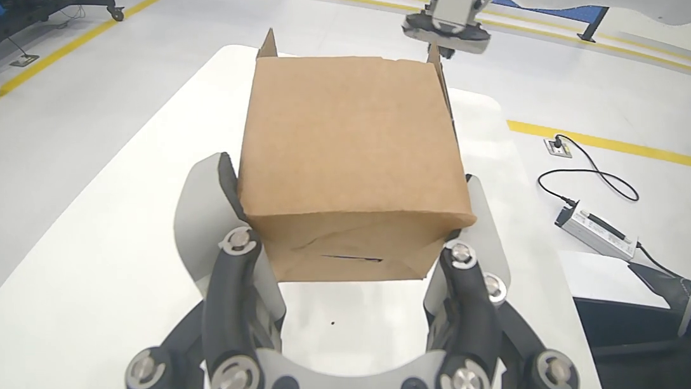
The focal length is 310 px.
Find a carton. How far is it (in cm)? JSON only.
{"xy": [351, 141], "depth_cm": 11.0}
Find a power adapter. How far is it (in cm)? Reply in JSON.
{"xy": [595, 230], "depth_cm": 110.7}
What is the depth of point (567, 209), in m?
1.21
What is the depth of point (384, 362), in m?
0.27
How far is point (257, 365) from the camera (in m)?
0.06
